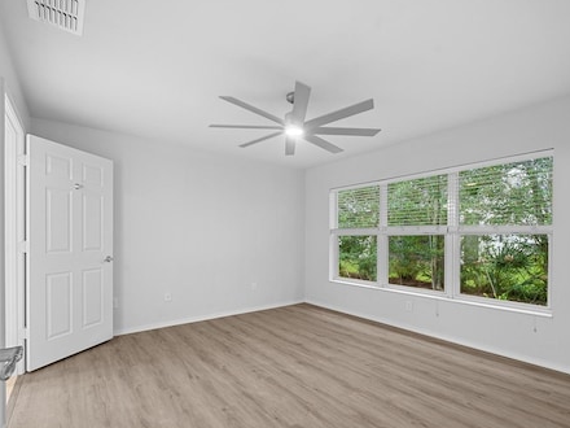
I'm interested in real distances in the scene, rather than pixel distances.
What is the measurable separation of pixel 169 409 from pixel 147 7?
2487 millimetres

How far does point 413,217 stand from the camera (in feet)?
14.1

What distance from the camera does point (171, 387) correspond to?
2.51 meters

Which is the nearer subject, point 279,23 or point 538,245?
point 279,23

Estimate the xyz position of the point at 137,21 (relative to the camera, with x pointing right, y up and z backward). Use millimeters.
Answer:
(-850, 1105, -2000)

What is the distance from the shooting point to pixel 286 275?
5565 millimetres

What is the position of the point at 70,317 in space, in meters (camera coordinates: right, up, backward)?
(-2.10, -1.02, -3.18)

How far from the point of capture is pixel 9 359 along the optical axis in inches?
29.3

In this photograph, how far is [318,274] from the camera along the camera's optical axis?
18.0 ft

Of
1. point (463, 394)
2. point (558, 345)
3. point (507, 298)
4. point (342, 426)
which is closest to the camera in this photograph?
point (342, 426)

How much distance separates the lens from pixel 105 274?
3.62 metres

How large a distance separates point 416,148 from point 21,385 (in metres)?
4.60

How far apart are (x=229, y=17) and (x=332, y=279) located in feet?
13.5

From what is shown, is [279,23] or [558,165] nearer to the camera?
[279,23]

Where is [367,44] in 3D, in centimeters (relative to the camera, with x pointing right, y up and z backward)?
(53, 108, -221)

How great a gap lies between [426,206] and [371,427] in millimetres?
2878

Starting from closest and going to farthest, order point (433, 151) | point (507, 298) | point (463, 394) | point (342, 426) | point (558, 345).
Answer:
point (342, 426), point (463, 394), point (558, 345), point (507, 298), point (433, 151)

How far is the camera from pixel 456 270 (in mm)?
3772

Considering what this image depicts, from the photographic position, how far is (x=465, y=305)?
3.54 meters

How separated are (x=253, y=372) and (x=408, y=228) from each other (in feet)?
8.94

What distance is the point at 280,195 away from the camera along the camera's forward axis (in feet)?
18.2

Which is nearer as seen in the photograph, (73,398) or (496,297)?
(73,398)

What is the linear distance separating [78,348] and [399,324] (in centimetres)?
368
